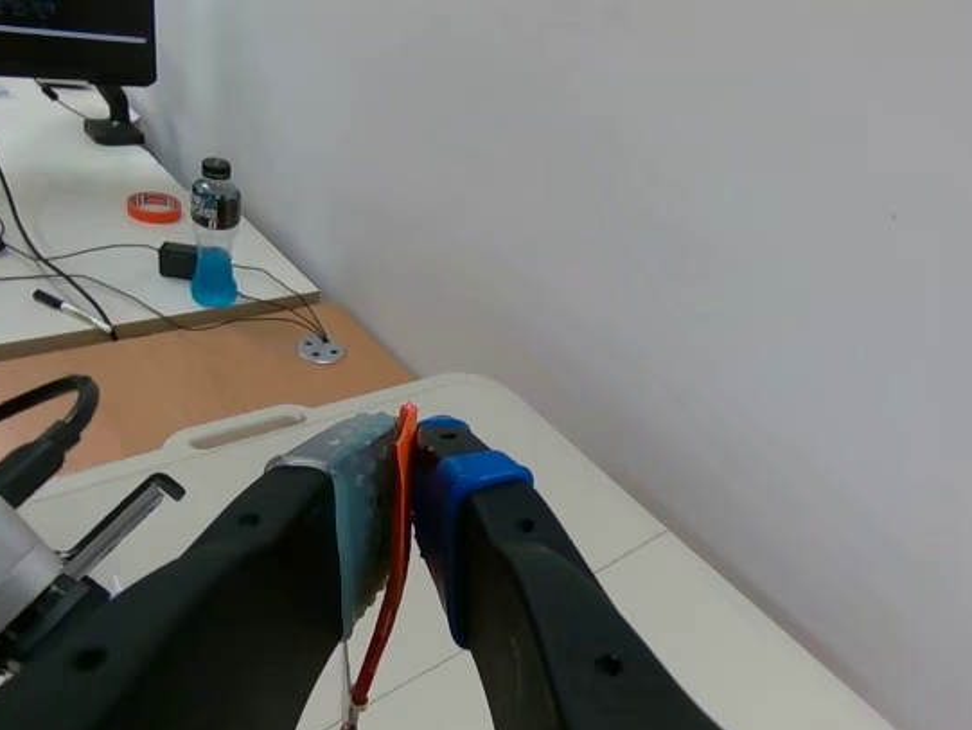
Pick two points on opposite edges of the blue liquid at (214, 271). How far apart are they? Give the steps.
Actual size ≈ 8.8 cm
Endpoints: (214, 249), (214, 306)
Apparent size = 306 - 249 = 57 px
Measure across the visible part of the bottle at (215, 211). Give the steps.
Actual size ≈ 22.2 cm
Endpoints: (215, 159), (215, 306)
Apparent size = 306 - 159 = 147 px
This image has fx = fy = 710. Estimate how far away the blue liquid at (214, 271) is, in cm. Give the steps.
Distance from the camera = focal length * actual size / apparent size = 710 * 8.8 / 57 = 109.6 cm
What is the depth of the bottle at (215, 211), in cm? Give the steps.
Distance from the camera = focal length * actual size / apparent size = 710 * 22.2 / 147 = 107.2 cm
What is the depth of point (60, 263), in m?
1.078
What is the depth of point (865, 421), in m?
0.606
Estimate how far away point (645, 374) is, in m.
0.768
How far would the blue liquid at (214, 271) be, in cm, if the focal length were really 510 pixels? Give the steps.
Distance from the camera = focal length * actual size / apparent size = 510 * 8.8 / 57 = 78.7 cm
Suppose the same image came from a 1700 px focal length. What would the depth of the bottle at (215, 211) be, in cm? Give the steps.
Distance from the camera = focal length * actual size / apparent size = 1700 * 22.2 / 147 = 256.7 cm
